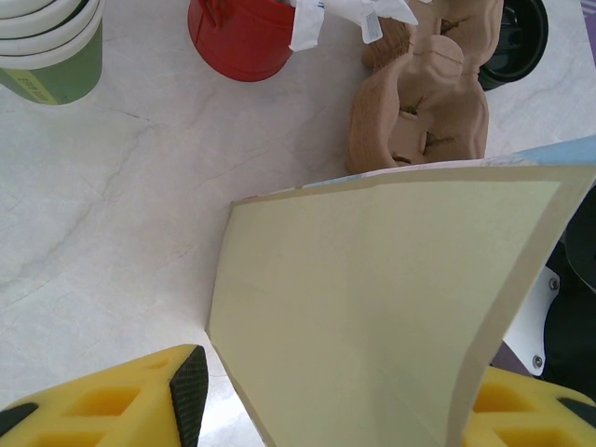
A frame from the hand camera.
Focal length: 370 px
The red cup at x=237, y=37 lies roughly 22.9 centimetres from the fingertips.
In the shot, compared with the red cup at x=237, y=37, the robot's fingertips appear lower.
